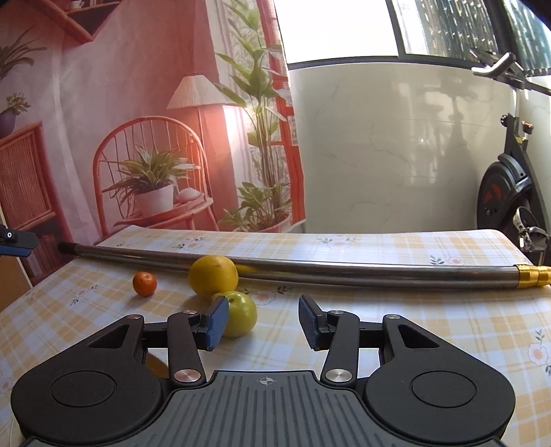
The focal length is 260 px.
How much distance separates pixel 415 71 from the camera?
2.991 feet

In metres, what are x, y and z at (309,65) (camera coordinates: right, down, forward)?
(0.243, -0.938, 1.129)

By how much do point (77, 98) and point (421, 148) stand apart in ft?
4.856

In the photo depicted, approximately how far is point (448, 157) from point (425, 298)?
121.9 centimetres

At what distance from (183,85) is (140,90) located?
0.519 ft

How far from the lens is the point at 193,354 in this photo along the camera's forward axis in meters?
0.070

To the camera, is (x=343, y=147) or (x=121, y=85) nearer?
(x=121, y=85)

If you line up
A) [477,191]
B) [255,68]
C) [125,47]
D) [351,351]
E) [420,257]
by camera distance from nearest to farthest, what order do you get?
[351,351] < [420,257] < [125,47] < [255,68] < [477,191]

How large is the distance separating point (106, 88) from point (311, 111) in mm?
970

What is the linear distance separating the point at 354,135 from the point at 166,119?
2.963ft

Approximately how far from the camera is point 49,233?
1.926ft

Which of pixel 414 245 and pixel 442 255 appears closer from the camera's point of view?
pixel 442 255

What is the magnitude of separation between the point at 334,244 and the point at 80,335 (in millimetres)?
401

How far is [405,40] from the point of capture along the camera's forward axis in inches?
36.58

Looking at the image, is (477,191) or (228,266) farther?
(477,191)

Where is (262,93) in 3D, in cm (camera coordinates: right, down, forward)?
(-0.6, -62.9, 96.8)

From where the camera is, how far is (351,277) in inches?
11.12

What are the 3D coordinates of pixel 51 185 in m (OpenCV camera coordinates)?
(-0.638, -0.166, 0.563)

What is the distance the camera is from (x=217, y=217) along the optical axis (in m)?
0.994

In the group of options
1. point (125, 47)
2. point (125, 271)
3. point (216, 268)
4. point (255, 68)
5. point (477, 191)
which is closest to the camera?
point (216, 268)

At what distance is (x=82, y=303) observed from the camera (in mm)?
333

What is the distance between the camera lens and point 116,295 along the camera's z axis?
348mm

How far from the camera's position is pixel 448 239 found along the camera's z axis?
1.153 ft
